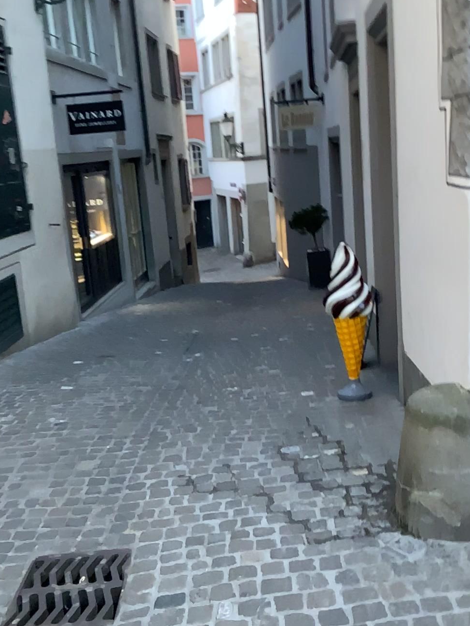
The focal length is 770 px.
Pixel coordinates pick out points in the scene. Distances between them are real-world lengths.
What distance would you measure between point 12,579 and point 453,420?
1.65 meters

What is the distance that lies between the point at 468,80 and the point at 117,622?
82.1 inches

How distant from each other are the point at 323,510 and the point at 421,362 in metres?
1.07

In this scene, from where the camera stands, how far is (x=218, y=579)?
8.44 feet

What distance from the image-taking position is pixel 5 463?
3.89 metres

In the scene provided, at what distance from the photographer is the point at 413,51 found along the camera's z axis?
10.2ft

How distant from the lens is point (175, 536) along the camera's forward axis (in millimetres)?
2935

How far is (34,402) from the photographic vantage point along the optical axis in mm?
4967

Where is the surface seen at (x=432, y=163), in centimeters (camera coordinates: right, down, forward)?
(82, -62, 319)

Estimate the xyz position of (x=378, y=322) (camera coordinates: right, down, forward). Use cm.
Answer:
(89, 6, 480)

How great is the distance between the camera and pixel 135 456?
12.6 ft

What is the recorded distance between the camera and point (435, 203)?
315 cm

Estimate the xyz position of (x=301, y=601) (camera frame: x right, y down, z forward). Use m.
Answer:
(0.20, 0.88, 2.36)

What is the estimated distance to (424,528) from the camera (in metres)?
2.66

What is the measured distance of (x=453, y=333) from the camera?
2810 millimetres
